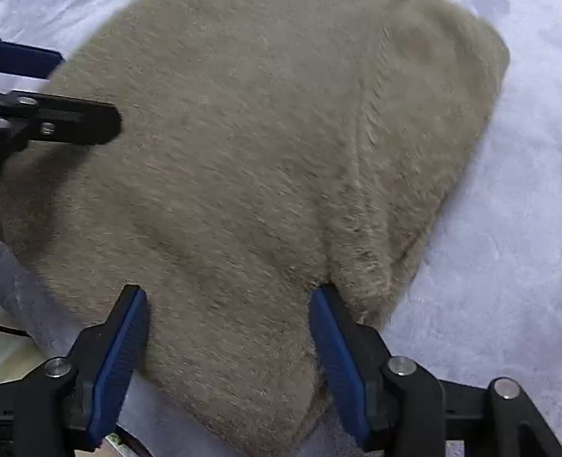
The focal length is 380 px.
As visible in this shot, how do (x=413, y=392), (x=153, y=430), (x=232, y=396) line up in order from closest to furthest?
(x=413, y=392) < (x=232, y=396) < (x=153, y=430)

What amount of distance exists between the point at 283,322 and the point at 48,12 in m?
0.407

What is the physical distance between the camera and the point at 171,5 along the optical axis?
0.186m

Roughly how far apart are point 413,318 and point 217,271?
76 millimetres

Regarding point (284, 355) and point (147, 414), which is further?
point (147, 414)

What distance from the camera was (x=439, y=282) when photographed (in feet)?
0.460

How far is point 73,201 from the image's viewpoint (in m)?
0.137

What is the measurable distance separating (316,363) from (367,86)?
10.2 centimetres

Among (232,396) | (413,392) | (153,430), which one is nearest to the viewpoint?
(413,392)

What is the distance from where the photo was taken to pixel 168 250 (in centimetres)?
12.8

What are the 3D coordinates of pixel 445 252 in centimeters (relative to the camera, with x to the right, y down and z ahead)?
(6.8, 1.1, 14.5)

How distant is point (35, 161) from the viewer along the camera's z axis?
14.0 cm

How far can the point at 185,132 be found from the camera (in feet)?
0.467

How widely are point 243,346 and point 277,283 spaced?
0.91 inches

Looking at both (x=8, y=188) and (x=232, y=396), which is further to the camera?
(x=8, y=188)

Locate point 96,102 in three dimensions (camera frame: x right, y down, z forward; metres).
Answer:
(-0.077, -0.053, 0.139)

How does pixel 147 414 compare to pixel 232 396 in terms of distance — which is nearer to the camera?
pixel 232 396

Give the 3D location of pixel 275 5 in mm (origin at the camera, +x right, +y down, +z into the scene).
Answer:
(0, -128, 190)

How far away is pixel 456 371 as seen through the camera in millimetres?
123

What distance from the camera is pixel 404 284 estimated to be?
134 mm

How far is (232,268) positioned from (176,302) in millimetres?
23

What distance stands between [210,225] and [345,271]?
47 mm

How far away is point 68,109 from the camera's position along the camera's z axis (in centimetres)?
12.7
